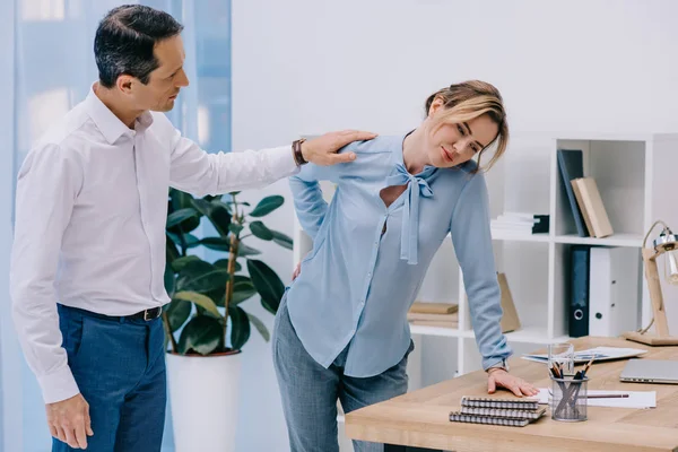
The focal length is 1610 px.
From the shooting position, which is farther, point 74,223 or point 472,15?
point 472,15

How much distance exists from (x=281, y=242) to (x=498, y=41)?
4.00 ft

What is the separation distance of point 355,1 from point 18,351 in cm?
208

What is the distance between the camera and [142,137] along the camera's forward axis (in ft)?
11.6

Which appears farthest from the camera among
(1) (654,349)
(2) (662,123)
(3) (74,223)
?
(2) (662,123)

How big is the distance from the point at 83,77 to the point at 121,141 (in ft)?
9.80

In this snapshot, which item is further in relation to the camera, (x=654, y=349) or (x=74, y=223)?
(x=654, y=349)

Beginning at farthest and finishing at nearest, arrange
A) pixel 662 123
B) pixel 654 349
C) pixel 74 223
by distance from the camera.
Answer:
pixel 662 123 > pixel 654 349 > pixel 74 223

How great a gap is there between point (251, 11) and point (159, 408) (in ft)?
12.7

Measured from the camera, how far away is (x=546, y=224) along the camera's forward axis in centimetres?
603

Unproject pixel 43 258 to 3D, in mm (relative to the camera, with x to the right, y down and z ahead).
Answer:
(-574, 63, 3132)

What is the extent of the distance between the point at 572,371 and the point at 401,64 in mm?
3626

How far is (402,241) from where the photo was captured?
3.65 metres

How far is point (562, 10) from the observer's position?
244 inches

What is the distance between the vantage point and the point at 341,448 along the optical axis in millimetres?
6590

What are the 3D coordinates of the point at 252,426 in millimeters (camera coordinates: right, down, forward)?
(-400, 927, 7460)

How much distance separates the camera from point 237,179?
413 cm

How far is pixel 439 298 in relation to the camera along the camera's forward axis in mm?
6684

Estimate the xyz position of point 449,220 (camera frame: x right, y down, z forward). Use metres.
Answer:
(0.25, -0.01, 3.71)

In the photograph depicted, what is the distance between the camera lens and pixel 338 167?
392 cm

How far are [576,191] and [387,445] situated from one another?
2.72m

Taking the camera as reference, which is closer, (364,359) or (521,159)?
(364,359)

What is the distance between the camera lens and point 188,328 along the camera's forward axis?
21.3 feet
